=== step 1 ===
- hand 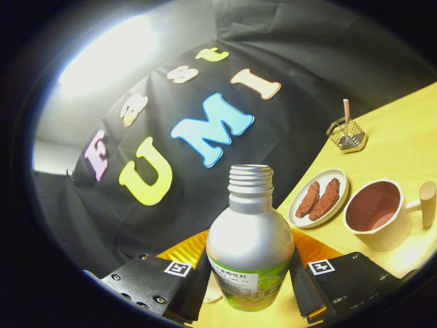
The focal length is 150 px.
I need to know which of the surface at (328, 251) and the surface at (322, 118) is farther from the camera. the surface at (322, 118)
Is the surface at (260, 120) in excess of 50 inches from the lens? nope
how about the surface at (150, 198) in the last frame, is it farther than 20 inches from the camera yep
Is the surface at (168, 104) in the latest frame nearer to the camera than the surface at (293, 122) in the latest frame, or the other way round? the surface at (293, 122) in the latest frame
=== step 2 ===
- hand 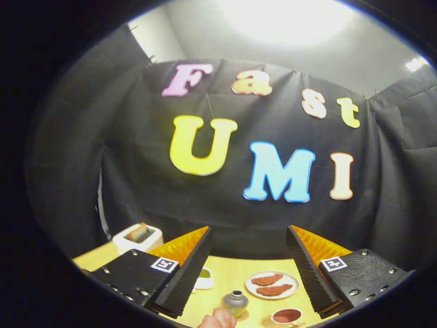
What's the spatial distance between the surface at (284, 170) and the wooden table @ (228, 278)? 23.2 inches
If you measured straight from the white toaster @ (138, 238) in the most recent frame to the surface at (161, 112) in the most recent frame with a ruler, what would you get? 27.0 inches
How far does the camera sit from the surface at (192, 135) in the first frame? 27.6 inches
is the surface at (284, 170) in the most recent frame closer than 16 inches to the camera nope
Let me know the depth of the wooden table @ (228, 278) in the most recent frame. 14.7 inches
